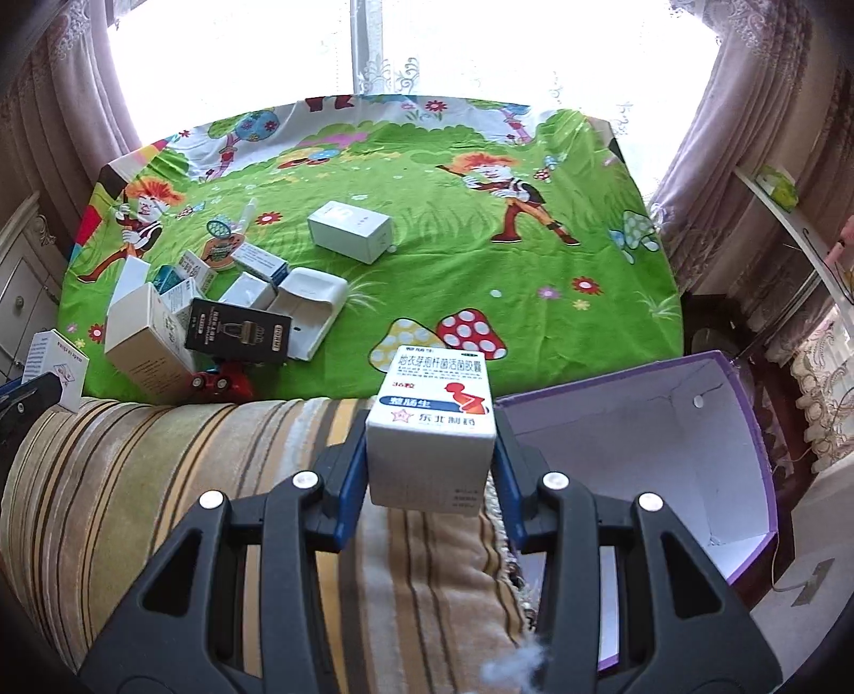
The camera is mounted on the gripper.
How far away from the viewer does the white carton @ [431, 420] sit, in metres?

0.100m.

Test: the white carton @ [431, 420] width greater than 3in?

No.

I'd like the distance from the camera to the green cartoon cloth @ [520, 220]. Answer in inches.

15.6in.

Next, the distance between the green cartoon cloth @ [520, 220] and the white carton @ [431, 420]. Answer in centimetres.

36.1cm.

